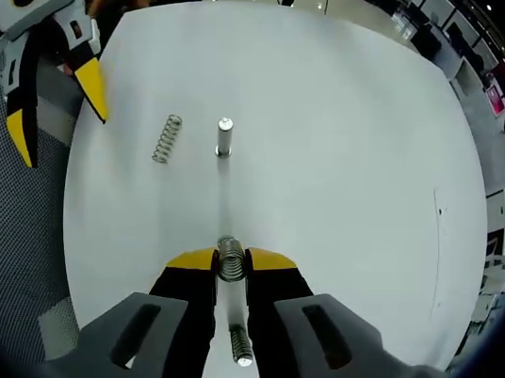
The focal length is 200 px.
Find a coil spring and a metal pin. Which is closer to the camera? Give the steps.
Coil spring: pixel (173, 124), depth: about 20.8 cm
Metal pin: pixel (226, 124), depth: about 15.3 cm
Depths: 15.3 < 20.8
Closer: metal pin
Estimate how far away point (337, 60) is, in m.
0.275
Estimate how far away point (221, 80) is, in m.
0.240
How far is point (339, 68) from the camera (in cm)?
26.8
